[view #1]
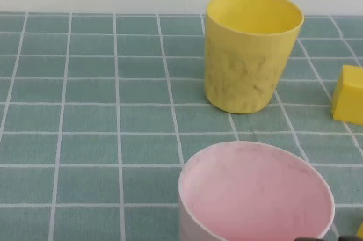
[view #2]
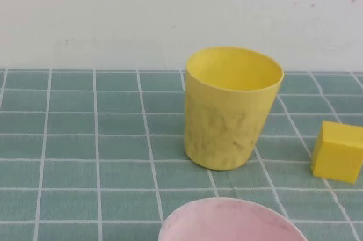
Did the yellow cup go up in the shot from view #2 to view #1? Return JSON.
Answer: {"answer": "yes"}
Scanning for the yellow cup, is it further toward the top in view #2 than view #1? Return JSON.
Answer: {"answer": "no"}
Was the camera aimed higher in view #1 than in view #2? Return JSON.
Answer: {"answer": "no"}
